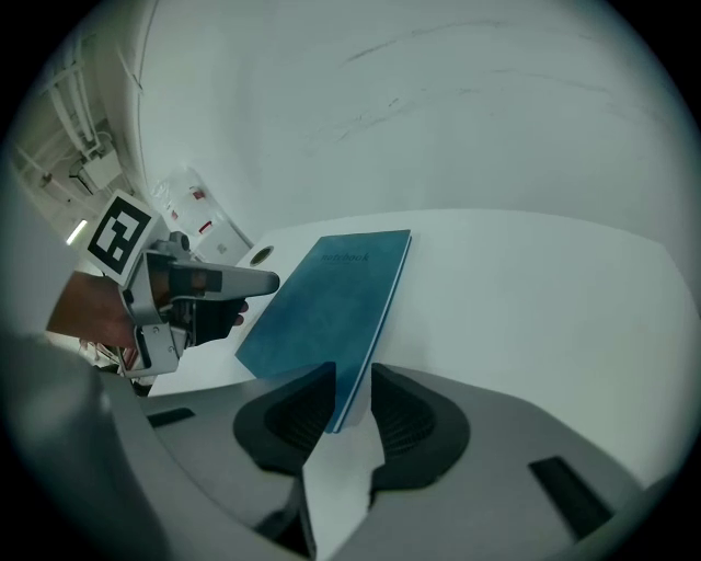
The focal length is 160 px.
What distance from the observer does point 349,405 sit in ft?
0.310

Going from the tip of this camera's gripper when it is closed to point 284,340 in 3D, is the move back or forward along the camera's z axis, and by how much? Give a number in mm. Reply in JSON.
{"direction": "forward", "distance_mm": 43}

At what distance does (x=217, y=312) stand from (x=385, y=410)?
6.53 inches

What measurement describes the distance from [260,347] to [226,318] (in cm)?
4.7

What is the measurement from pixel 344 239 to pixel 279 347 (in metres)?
0.162

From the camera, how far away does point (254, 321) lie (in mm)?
205

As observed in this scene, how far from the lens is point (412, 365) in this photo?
107 mm

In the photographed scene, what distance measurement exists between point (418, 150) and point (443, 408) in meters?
0.442

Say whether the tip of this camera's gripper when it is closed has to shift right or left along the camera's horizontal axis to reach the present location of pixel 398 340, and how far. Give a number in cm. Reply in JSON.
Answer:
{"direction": "right", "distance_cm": 4.3}

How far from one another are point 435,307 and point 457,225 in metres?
0.124

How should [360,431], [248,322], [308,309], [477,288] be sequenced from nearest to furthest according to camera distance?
1. [360,431]
2. [477,288]
3. [308,309]
4. [248,322]

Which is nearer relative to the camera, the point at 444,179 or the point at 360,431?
the point at 360,431

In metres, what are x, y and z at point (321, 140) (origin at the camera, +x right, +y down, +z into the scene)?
(-0.086, -0.389, 0.372)

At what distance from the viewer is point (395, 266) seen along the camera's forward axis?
15.7 centimetres

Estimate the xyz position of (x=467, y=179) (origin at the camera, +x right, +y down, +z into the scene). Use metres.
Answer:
(0.259, -0.230, 0.294)

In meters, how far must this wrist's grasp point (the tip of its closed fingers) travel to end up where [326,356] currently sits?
0.024

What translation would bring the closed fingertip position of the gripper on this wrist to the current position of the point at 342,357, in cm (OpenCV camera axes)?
(-0.1, 0.4, 1.0)

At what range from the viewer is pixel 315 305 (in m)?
0.165

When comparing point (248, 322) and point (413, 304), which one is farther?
point (248, 322)

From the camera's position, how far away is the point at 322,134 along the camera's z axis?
35.6cm

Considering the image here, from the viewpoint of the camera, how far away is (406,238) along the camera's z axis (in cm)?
18.0

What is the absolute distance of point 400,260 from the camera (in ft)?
0.528

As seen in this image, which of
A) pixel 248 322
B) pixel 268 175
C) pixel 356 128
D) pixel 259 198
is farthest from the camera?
pixel 259 198

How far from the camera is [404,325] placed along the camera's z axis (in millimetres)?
129

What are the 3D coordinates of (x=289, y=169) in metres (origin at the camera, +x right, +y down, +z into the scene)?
(-0.215, -0.384, 0.484)

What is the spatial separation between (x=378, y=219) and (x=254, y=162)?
0.617 metres
